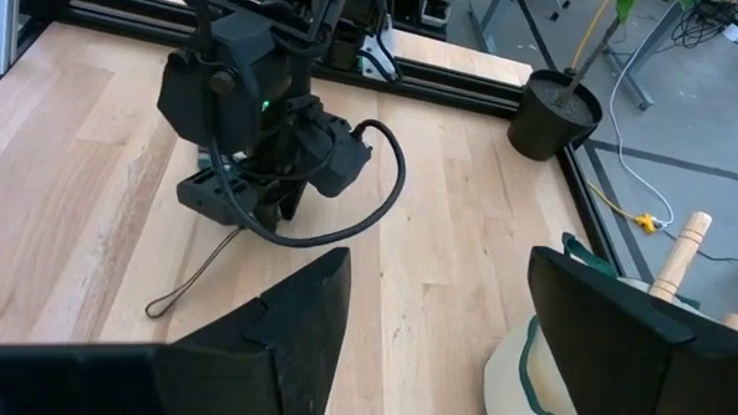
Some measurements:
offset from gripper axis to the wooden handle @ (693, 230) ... Right by 0.235 m, down by 0.090 m.
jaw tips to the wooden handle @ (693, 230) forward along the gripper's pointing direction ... 0.203 m.
